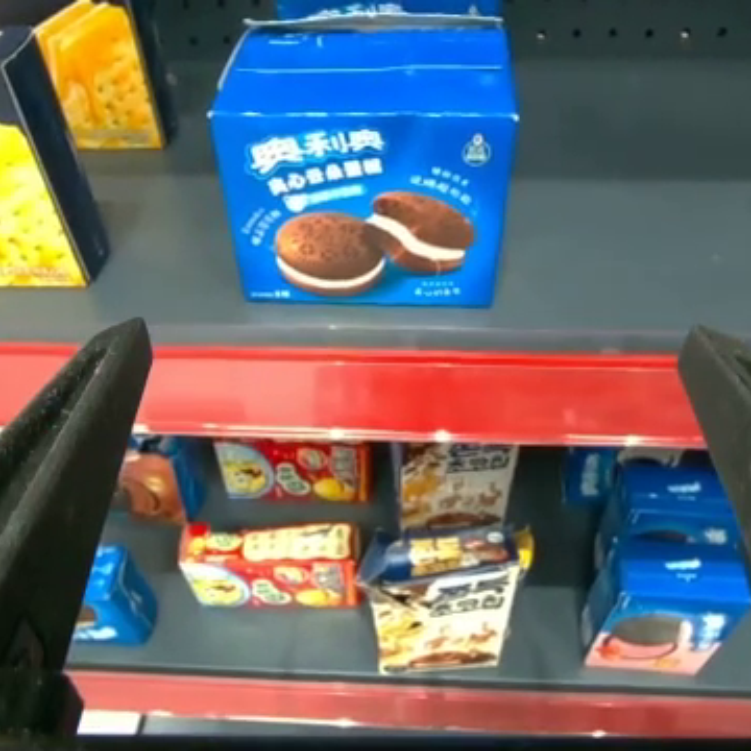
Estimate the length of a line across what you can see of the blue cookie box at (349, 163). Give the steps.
Physical size ≈ 9.9 cm
Edges: (217, 163), (510, 163)
Size in the image = 510 - 217 = 293 px
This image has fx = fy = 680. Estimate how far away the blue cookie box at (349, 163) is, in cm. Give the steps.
Distance from the camera = focal length * physical size / size in the image = 680 * 9.9 / 293 = 23.0 cm
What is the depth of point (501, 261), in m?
0.296
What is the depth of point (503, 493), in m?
0.618
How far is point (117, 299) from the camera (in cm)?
27.8
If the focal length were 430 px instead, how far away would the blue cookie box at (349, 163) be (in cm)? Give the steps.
Distance from the camera = focal length * physical size / size in the image = 430 * 9.9 / 293 = 14.5 cm
